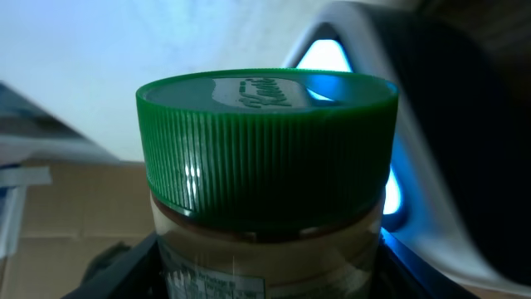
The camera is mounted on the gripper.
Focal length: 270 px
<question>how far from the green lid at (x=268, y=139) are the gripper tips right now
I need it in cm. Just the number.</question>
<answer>5.5</answer>
